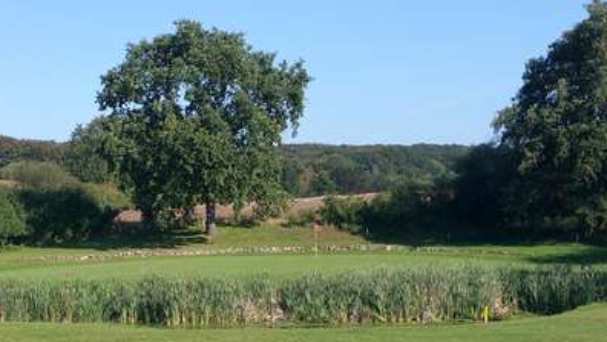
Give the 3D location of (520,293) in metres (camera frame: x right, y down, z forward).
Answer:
(5.59, 3.16, 24.36)

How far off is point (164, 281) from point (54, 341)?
5.52 metres

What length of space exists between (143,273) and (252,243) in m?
19.6

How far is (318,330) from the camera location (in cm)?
1950

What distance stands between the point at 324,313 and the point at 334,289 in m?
0.72

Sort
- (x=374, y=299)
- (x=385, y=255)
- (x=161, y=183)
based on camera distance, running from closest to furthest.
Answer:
(x=374, y=299) < (x=385, y=255) < (x=161, y=183)

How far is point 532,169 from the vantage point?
48.0 metres

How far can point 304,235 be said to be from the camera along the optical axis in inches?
2089

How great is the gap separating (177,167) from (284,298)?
25961mm

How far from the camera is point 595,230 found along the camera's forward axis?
1867 inches

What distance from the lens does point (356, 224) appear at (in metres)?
54.9

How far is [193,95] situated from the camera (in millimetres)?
50093

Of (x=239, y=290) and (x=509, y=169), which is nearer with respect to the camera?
(x=239, y=290)

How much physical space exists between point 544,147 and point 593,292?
76.4 feet

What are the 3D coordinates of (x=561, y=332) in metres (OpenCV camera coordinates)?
(4.99, 3.11, 18.26)

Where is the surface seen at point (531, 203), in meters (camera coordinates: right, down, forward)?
(11.52, 1.63, 47.98)

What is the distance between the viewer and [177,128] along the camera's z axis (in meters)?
47.9

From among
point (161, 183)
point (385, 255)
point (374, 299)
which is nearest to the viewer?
point (374, 299)

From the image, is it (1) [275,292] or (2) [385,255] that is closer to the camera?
(1) [275,292]

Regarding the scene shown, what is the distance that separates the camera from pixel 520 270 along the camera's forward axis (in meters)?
26.7

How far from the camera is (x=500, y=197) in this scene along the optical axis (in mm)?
51136

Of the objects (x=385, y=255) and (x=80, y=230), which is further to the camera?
(x=80, y=230)

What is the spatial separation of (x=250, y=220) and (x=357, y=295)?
3254 cm
